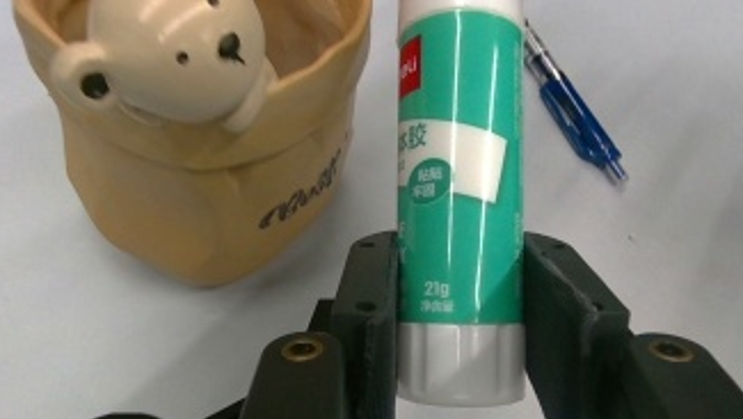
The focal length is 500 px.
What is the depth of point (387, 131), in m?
0.207
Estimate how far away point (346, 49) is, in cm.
11.6
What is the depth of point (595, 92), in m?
0.256
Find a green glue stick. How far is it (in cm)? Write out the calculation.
Location: (460, 30)
Edge pixels: (398, 200), (522, 200)
Size in pixels = 522 − 398 = 124 px
Actual size ≈ 2.3 cm
Depth = focal length × actual size ÷ size in pixels = 500 × 2.3 ÷ 124 = 9.3 cm
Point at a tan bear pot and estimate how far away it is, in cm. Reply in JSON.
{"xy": [202, 195], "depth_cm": 11.6}
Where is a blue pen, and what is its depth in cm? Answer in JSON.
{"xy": [586, 136], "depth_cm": 22.9}
